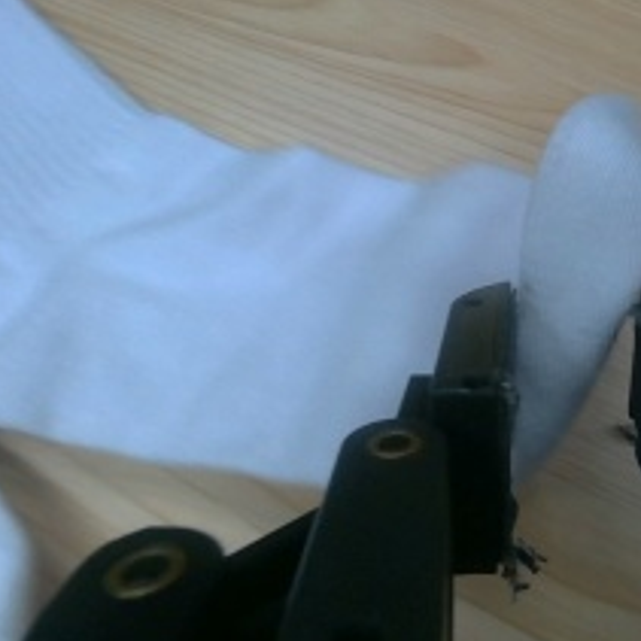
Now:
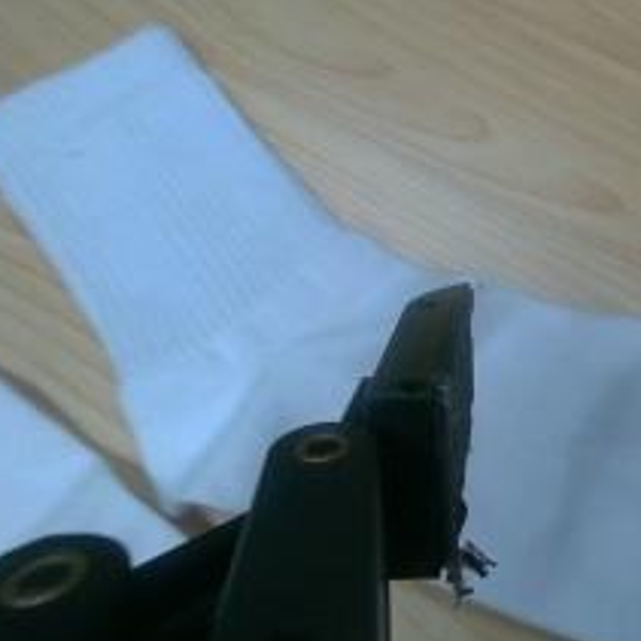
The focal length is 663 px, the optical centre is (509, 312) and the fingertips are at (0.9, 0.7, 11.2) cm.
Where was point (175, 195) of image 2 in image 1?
out of view
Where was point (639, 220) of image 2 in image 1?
[498, 70]
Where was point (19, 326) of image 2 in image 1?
out of view
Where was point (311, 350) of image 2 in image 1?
[114, 250]
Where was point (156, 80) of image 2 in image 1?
out of view
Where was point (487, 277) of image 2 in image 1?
[327, 149]
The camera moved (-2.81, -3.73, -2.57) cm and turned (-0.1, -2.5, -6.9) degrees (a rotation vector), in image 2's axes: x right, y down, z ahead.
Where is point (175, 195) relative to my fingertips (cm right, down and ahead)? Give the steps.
In image 1: out of view, so can't triangulate
Estimated depth ≈ 20.1 cm
Right of the camera = (x − centre x) × depth / focal length = (175 − 509) × 20.1 / 663 = -10.1 cm
Down from the camera = (y − centre y) × depth / focal length = (195 − 312) × 20.1 / 663 = -3.5 cm
Offset = (right, down, depth) − fingertips = (-10.1, -3.5, 20.1) − (0.9, 0.7, 11.2) = (-11.0, -4.2, 8.9) cm
If I closed now, would that point be between the fingertips? no
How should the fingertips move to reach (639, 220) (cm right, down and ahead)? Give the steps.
In image 1: (498, 70)
Lens distortion: small
Without the rotation = (498, 70) rotated by (0.1, 2.5, 6.9) degrees = (556, 71)
Parallax in y = 71 − 220 = -149 px
Pixels from centre = 71 − 312 = -241 px
Depth = (focal length × move down − pixels from centre × move ahead) / parallax = (663 × (-3.73) − (-241) × (-2.57)) / (-149) = (-2472.99 − 619.37) / (-149) = -3092.36 / (-149) = 20.8 cm
Right of the camera = (x − centre x) × depth / focal length = (639 − 509) × 20.8 / 663 = 4.1 cm
Down from the camera = (y − centre y) × depth / focal length = (220 − 312) × 20.8 / 663 = -2.9 cm
Offset = (right, down, depth) − fingertips = (4.1, -2.9, 20.8) − (0.9, 0.7, 11.2) = (3.2, -3.6, 9.6) cm
If I closed now, would that point be between the fingertips? no
